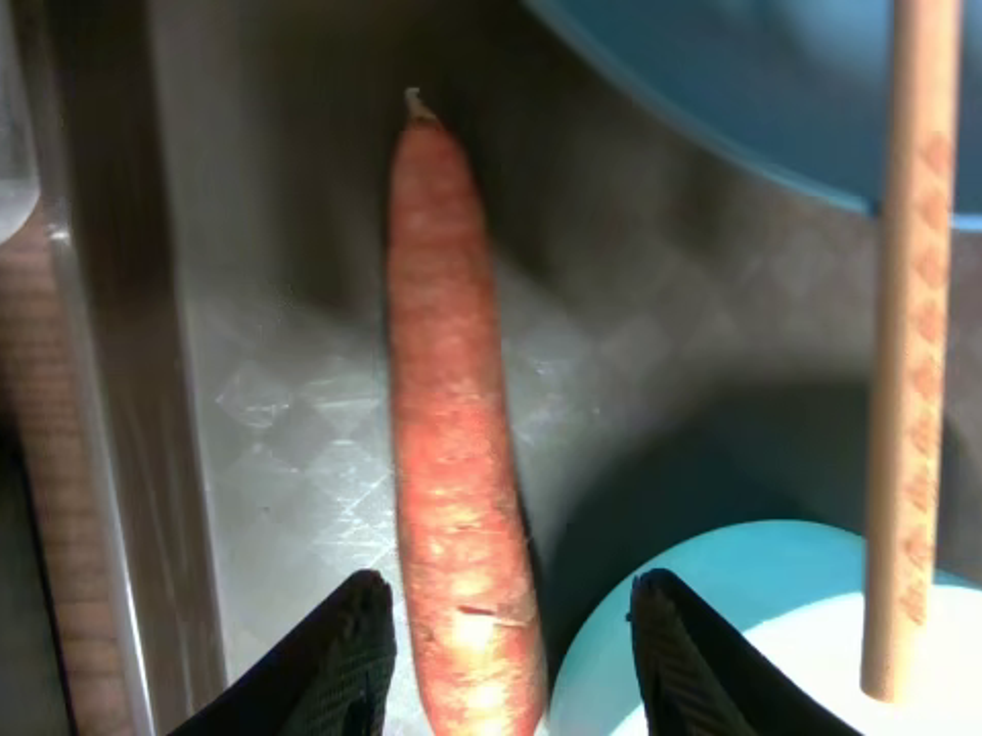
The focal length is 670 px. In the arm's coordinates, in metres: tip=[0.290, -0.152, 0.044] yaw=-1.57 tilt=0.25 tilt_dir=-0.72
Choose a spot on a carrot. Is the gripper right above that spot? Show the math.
Carrot: at (467, 575)
Where the gripper would land: (475, 511)
Error right in the picture ≈ -0.001 m
Error up in the picture ≈ -0.013 m
Picture right, in the arm's axes = (cos(yaw), sin(yaw)) = (cos(-1.57), sin(-1.57)) = (0.001, -1.000)
Picture up, in the arm's axes = (-sin(yaw), cos(yaw)) = (1.000, 0.001)
Move = error right × picture right + error up × picture up = -0.001 × (0.001, -1.000) + (-0.013) × (1.000, 0.001) = (-0.013, 0.001) m
Goal = tip + move = (0.290, -0.152) + (-0.013, 0.001) = (0.277, -0.151) m
Length of the move = √((-0.013)² + 0.001²) = 0.013 m
Lined up (within 0.02 m)? 0.013 < 0.02, so yes
